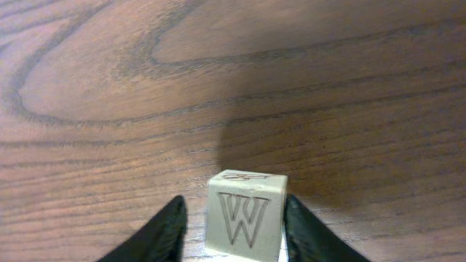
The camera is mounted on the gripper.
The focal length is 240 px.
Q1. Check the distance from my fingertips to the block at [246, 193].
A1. Approximately 12 millimetres

